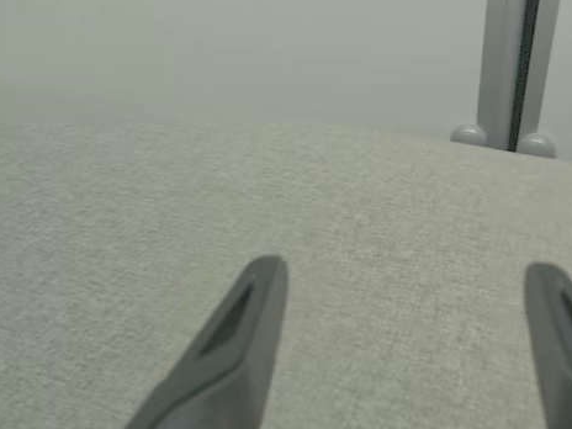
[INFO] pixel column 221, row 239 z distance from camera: 26.1 cm
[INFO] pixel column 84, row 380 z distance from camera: 20.0 cm
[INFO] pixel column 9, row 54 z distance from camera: 89.4 cm
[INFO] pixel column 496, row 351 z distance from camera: 18.8 cm
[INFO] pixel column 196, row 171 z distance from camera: 31.8 cm
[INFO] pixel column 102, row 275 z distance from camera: 24.5 cm
